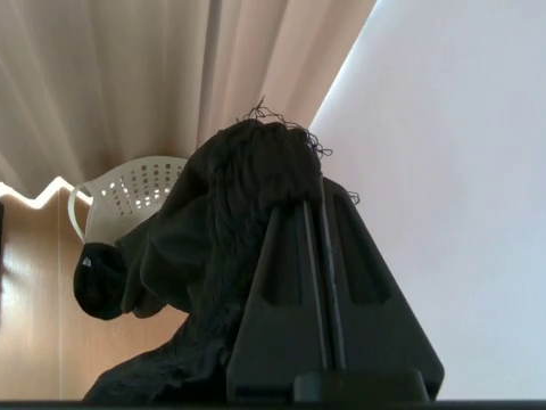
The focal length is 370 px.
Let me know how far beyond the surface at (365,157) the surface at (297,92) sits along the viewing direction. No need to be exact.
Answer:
approx. 224 mm
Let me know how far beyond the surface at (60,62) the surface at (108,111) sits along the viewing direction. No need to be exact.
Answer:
approx. 166 mm
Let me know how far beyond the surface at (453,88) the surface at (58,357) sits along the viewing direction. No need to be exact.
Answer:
approx. 395 mm
